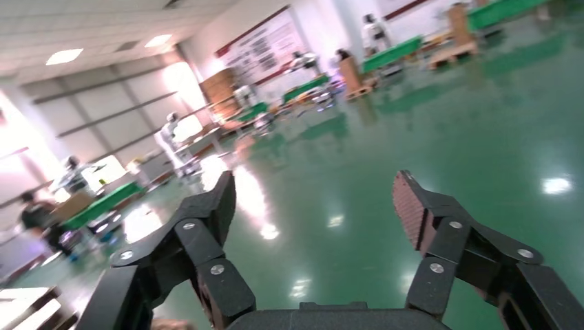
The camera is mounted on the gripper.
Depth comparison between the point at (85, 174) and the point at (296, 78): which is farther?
the point at (296, 78)
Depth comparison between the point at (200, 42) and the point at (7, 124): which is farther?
the point at (200, 42)
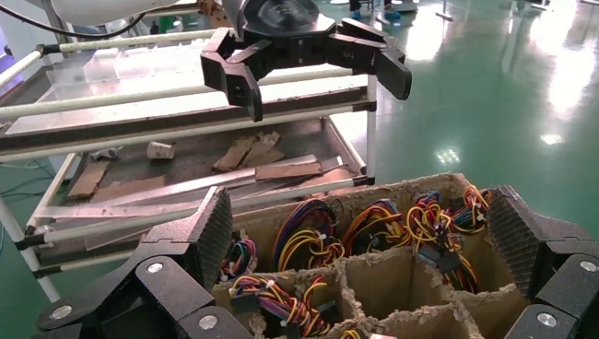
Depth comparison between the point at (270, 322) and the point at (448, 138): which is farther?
the point at (448, 138)
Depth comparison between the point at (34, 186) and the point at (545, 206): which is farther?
the point at (34, 186)
